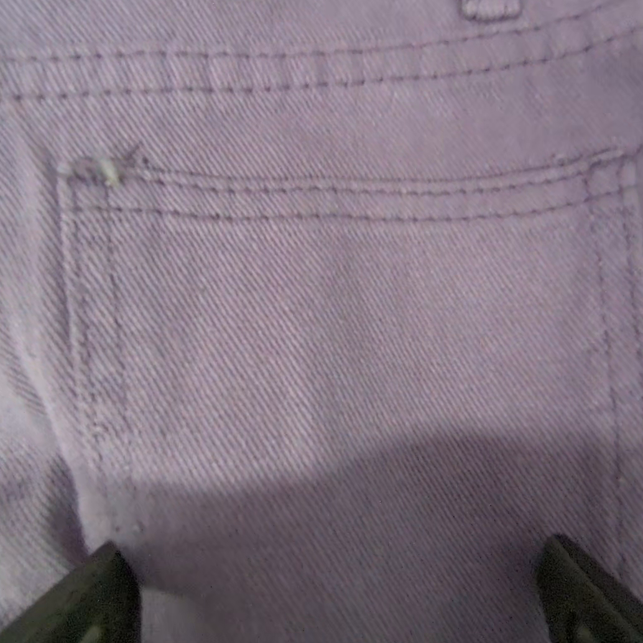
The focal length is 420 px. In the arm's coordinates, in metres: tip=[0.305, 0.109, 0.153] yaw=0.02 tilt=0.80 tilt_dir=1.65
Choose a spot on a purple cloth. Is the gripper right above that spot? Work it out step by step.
Purple cloth: pixel (330, 301)
Going straight down, the gripper lands at: (338, 575)
Error right in the picture ≈ 0.000 m
Error up in the picture ≈ 0.053 m
Picture right, in the arm's axes = (cos(yaw), sin(yaw)) = (cos(0.02), sin(0.02)) = (1.000, 0.020)
Picture up, in the arm's axes = (-sin(yaw), cos(yaw)) = (-0.020, 1.000)
Move = error right * picture right + error up * picture up = 0.000 * (1.000, 0.020) + 0.053 * (-0.020, 1.000) = (-0.001, 0.053) m
New position = tip + move = (0.305, 0.109) + (-0.001, 0.053) = (0.304, 0.162) m
Length of the move = sqrt((-0.001)^2 + 0.053^2) = 0.053 m
Lined up (within 0.02 m)? 0.053 >= 0.02, so no
